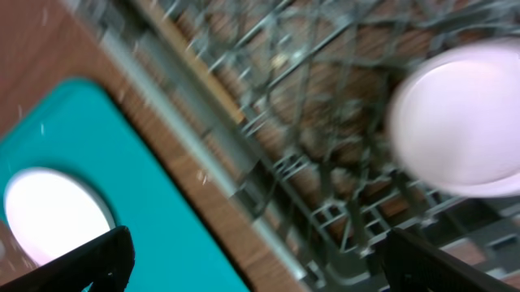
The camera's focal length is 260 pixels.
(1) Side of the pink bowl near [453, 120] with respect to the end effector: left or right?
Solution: Right.
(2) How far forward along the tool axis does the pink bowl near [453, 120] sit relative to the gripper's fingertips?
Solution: Approximately 94mm.
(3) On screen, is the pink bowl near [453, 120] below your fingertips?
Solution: No.
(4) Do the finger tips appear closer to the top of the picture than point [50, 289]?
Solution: Yes.
